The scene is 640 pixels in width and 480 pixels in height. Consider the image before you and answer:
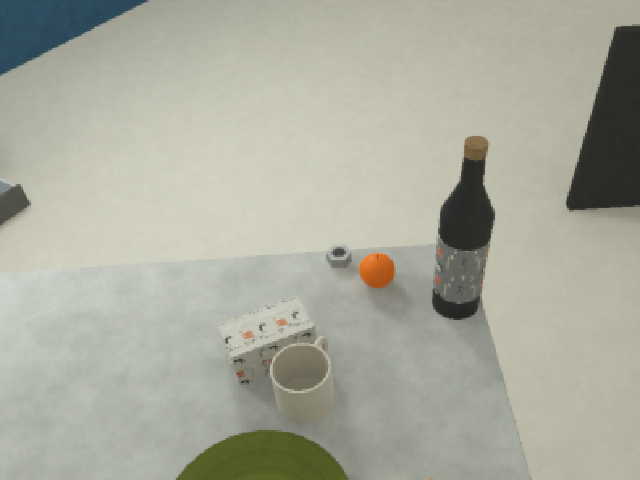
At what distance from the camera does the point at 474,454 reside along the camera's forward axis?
768mm

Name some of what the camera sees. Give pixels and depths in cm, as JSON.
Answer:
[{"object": "bottle", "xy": [464, 238], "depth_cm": 82.8}, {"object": "mug", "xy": [301, 375], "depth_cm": 87.9}, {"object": "box", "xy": [264, 336], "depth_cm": 85.4}]

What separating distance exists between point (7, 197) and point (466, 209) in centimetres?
189.2

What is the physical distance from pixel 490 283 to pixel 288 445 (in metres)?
1.200

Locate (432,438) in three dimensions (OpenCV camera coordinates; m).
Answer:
(0.152, 0.269, 0.790)

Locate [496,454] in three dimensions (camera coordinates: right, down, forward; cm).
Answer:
(23.3, 28.3, 76.5)

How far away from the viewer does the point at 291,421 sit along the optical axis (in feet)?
2.708

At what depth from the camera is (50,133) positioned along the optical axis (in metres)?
2.672

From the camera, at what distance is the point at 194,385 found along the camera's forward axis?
88.6cm

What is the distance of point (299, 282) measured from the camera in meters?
1.030

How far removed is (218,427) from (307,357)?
0.517 feet

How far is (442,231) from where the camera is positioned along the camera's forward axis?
852 mm

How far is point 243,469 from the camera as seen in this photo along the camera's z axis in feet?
2.529

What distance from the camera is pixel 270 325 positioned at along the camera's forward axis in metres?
0.869
